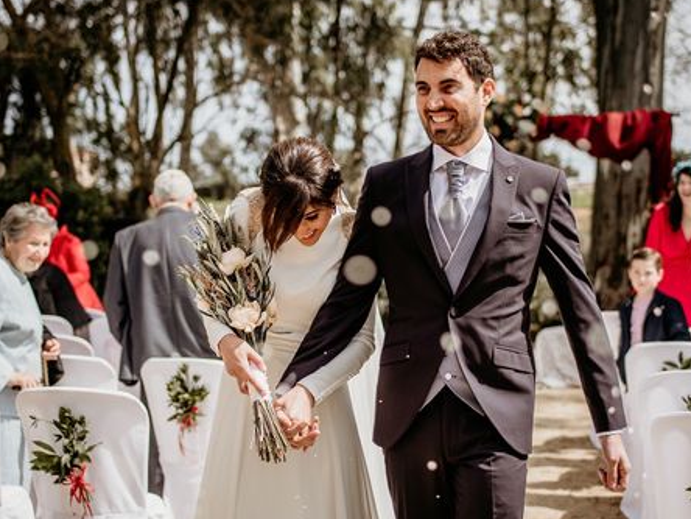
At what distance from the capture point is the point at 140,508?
3.63m

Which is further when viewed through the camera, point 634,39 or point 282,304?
point 634,39

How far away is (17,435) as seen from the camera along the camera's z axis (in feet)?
13.8

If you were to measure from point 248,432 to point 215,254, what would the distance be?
1.86 ft

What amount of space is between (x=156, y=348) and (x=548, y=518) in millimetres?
2394

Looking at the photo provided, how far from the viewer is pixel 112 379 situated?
447cm

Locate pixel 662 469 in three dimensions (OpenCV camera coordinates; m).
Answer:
(1.09, 0.72, 3.33)

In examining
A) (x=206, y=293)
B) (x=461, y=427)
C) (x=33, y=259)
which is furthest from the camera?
(x=33, y=259)

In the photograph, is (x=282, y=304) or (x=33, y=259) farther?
(x=33, y=259)

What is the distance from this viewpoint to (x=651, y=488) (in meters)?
4.43

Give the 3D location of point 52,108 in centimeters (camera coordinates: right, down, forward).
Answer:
(-401, -207, 1328)

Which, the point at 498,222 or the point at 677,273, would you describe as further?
the point at 677,273

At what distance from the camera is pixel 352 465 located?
2962mm

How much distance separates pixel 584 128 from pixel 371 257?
6436 millimetres

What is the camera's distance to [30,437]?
3517 mm

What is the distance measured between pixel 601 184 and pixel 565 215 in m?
7.67

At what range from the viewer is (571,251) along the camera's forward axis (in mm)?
2491

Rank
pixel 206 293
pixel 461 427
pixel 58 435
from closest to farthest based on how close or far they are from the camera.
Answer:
pixel 461 427 < pixel 206 293 < pixel 58 435

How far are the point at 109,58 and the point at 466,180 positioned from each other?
11868mm

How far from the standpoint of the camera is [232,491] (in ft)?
9.72

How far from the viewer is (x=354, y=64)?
15.8 m

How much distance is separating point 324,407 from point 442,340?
0.65m

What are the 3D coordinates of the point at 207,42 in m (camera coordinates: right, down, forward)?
(-2.14, -3.36, 15.04)
